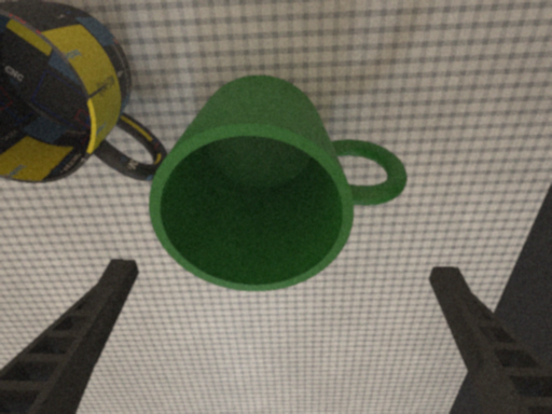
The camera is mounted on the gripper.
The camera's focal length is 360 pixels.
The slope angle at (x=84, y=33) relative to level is 85 degrees.
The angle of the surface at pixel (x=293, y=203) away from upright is 3 degrees.
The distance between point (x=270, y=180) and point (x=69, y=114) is 13.4 centimetres.
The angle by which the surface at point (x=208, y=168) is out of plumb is 3 degrees.
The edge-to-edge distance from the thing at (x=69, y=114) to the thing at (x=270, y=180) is 0.9 centimetres.
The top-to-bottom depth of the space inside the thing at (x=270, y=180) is 9.1 centimetres.
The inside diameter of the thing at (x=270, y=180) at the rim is 8.2 centimetres.
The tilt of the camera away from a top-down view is 34 degrees.
